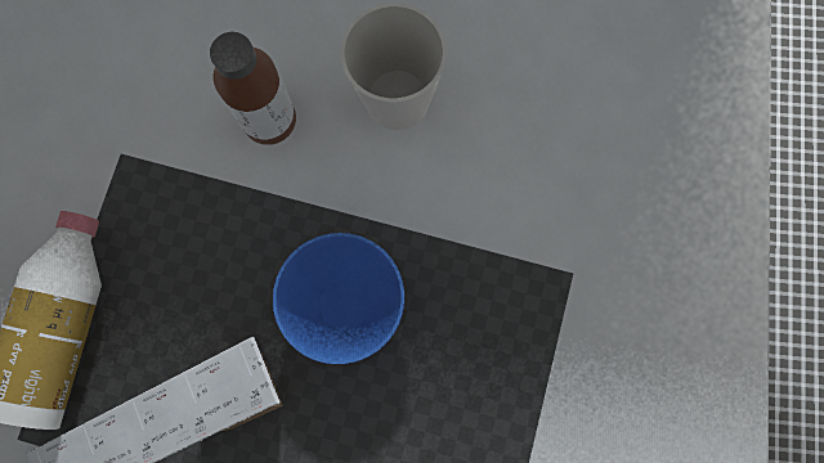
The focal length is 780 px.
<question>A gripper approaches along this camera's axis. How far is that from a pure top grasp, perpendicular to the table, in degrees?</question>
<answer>12</answer>
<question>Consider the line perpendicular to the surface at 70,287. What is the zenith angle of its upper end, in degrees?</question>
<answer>42</answer>
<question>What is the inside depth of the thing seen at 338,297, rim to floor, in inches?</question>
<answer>2.0</answer>
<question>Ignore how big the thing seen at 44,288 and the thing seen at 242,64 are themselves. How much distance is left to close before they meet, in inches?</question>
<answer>5.4</answer>
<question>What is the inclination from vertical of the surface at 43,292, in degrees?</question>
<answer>82</answer>
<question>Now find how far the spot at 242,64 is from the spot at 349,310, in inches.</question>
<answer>8.5</answer>
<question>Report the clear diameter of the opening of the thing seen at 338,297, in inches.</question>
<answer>3.7</answer>
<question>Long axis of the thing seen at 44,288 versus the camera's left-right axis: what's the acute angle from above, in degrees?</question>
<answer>78</answer>
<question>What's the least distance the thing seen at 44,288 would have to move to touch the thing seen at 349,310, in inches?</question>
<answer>5.7</answer>
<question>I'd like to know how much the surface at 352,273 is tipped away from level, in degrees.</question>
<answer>41</answer>
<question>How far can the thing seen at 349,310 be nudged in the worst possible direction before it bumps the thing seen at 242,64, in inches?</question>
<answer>4.0</answer>
